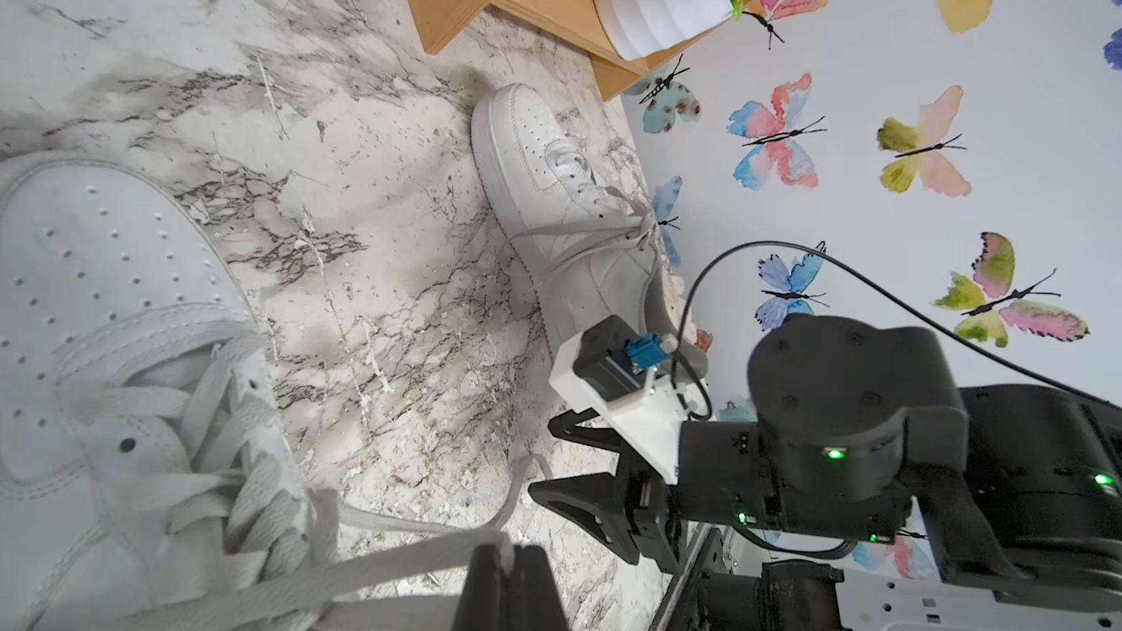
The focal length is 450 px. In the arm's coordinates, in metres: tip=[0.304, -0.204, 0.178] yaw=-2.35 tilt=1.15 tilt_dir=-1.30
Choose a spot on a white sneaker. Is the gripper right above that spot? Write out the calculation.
White sneaker: pixel (86, 480)
Where the gripper would land: (439, 563)
Error right in the picture ~ -0.059 m
Error up in the picture ~ 0.019 m
Picture right, in the arm's axes = (cos(yaw), sin(yaw)) = (cos(-2.35), sin(-2.35)) = (-0.703, -0.711)
Picture up, in the arm's axes = (-sin(yaw), cos(yaw)) = (0.711, -0.703)
Move = error right * picture right + error up * picture up = -0.059 * (-0.703, -0.711) + 0.019 * (0.711, -0.703) = (0.055, 0.029) m
New position = tip + move = (0.304, -0.204) + (0.055, 0.029) = (0.359, -0.175) m
Distance to move = sqrt(0.055**2 + 0.029**2) = 0.062 m
Lined up (within 0.02 m)? 0.062 >= 0.02, so no
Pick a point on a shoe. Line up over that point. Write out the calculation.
Shoe: pixel (585, 238)
Where the gripper would land: (439, 563)
Error right in the picture ~ 0.193 m
Error up in the picture ~ 0.210 m
Picture right, in the arm's axes = (cos(yaw), sin(yaw)) = (cos(-2.35), sin(-2.35)) = (-0.703, -0.711)
Picture up, in the arm's axes = (-sin(yaw), cos(yaw)) = (0.711, -0.703)
Move = error right * picture right + error up * picture up = 0.193 * (-0.703, -0.711) + 0.210 * (0.711, -0.703) = (0.014, -0.285) m
New position = tip + move = (0.304, -0.204) + (0.014, -0.285) = (0.318, -0.489) m
Distance to move = sqrt(0.014**2 + (-0.285)**2) = 0.285 m
Already lined up (within 0.02 m)? 0.285 >= 0.02, so no
